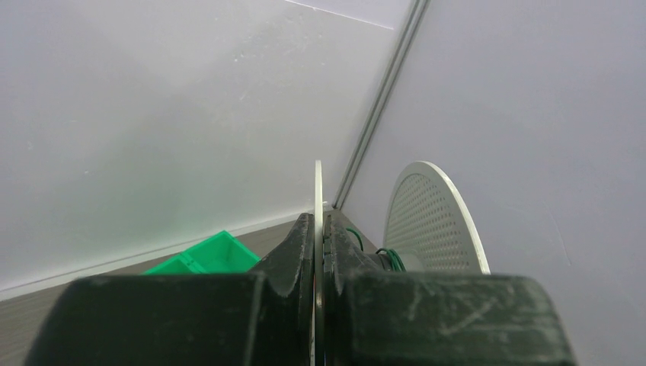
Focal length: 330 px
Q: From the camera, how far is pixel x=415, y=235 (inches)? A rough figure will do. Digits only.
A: 8
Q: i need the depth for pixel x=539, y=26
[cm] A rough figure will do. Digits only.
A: 64
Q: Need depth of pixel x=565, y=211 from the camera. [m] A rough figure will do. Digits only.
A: 0.65
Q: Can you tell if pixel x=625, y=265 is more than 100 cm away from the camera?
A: no
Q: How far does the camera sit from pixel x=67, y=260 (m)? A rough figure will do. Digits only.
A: 0.66
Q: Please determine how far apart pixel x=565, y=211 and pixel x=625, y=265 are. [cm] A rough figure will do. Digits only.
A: 13
